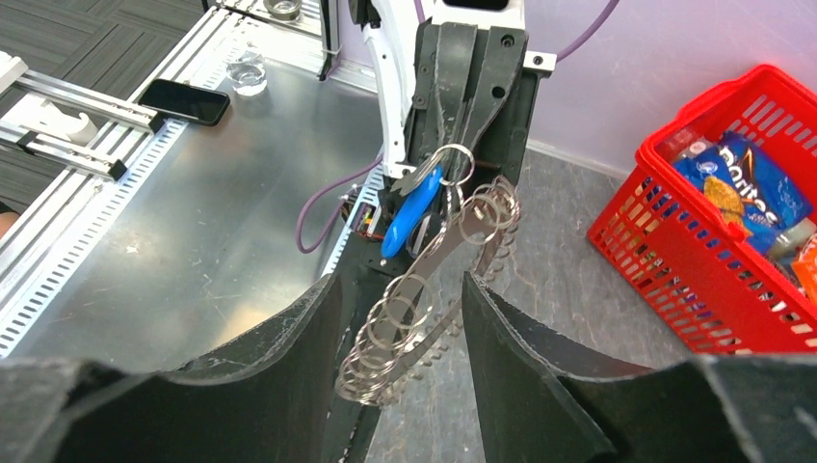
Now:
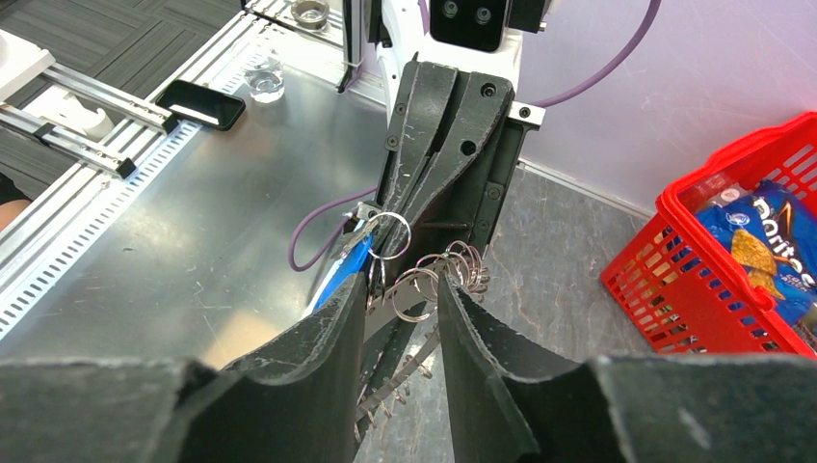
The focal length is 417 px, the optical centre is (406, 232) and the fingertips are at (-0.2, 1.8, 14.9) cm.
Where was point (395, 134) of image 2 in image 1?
[423, 92]
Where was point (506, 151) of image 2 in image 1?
[523, 99]
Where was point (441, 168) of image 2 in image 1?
[479, 110]
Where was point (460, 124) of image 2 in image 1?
[487, 73]
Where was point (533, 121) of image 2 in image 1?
[546, 67]
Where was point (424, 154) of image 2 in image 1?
[461, 101]
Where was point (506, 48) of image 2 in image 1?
[513, 6]
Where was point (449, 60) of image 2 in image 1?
[464, 20]
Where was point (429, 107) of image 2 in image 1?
[458, 60]
